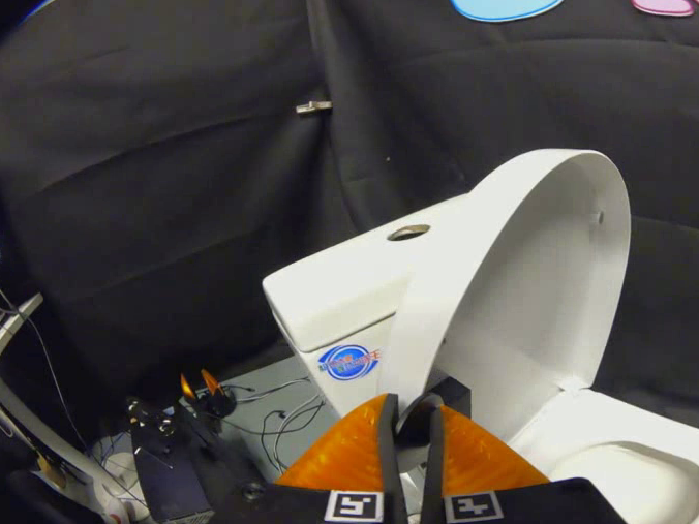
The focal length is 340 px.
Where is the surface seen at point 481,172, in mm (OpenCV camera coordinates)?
(309, -253, 745)

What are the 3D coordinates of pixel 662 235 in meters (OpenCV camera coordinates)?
(0.537, -0.060, 0.403)

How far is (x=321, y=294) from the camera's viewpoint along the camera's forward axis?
0.890 ft

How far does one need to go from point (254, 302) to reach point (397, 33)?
103.6cm

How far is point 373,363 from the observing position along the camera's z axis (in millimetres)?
272

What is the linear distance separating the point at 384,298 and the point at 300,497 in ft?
0.682

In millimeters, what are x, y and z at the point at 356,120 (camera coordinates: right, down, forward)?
(3, -534, 1032)

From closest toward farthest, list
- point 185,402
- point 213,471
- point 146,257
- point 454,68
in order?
point 213,471 < point 454,68 < point 146,257 < point 185,402

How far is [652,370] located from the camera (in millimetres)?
472

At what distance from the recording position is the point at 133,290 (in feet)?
2.758

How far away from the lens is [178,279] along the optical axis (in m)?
0.908

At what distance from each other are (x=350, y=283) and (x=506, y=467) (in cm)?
20.9

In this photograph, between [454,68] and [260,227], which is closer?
[454,68]

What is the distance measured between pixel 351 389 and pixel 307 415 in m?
0.800

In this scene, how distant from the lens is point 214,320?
39.35 inches

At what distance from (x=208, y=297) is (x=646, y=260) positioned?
1110 millimetres

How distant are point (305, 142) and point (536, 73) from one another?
74.0 centimetres

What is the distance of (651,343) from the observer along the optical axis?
1.536ft

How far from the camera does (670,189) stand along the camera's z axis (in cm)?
36.2

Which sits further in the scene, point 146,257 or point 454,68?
point 146,257

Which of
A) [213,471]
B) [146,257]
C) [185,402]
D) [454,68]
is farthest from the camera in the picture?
[185,402]

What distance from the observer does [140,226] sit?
0.813 meters
